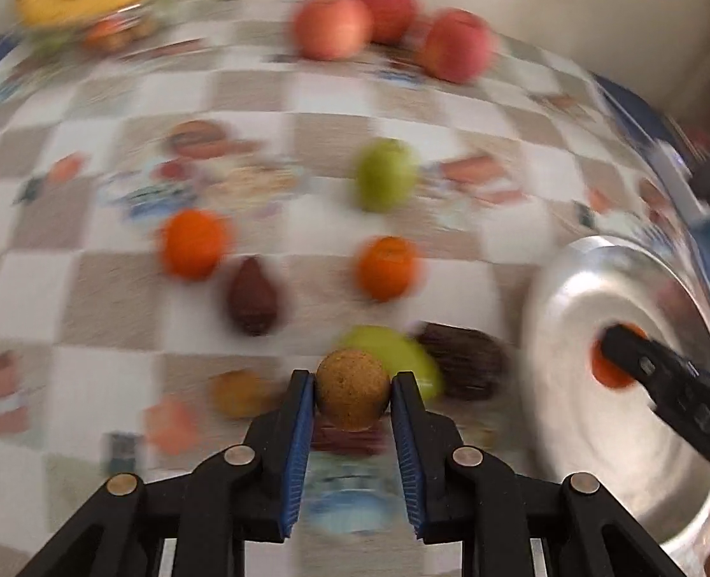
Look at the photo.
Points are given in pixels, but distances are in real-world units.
The distance separating pixel (378, 560) and pixel (362, 213) is roughly eight inches.
The camera's distance to pixel (378, 560) comes out to six inches.
In the comparison between pixel (165, 410) and pixel (276, 267), the closer to the camera is pixel (165, 410).
